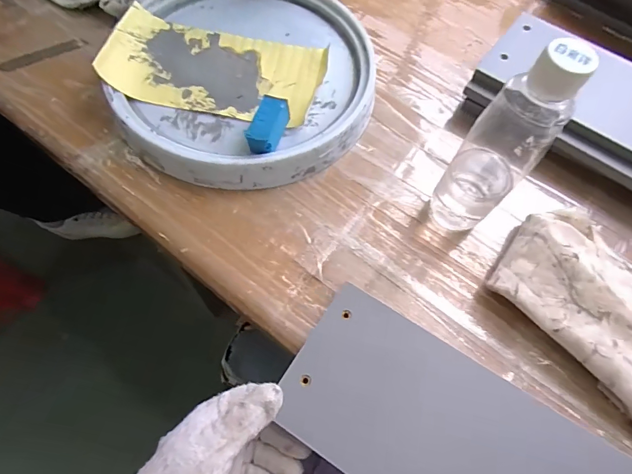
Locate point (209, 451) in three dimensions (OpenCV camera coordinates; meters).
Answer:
(-0.072, 0.146, 0.266)

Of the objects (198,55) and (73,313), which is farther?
(73,313)

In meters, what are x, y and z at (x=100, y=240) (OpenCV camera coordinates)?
(-0.576, 0.009, 1.045)

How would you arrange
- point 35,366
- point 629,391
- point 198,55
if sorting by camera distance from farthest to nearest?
1. point 35,366
2. point 198,55
3. point 629,391

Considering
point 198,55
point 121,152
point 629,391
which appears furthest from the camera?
point 198,55

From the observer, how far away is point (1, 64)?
0.444 m

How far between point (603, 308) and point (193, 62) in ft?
1.555

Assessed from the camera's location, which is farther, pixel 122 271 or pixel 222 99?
pixel 122 271

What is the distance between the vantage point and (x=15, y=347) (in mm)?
1023

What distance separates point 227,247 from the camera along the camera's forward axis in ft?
1.203

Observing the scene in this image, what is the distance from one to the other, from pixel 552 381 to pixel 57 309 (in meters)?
1.138

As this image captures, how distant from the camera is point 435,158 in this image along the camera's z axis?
43.3 centimetres

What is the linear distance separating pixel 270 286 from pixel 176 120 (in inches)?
7.99

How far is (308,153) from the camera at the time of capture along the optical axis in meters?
0.387

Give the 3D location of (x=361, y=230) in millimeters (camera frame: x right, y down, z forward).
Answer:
(45, -6, 389)

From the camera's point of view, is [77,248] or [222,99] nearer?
[222,99]

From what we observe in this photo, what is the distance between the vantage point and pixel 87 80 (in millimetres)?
458

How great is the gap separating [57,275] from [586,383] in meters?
1.148

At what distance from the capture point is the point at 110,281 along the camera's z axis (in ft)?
3.612

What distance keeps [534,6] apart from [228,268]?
23.05 inches

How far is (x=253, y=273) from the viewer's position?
35.8cm

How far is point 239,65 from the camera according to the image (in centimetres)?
44.3

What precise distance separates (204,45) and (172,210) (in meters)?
0.210
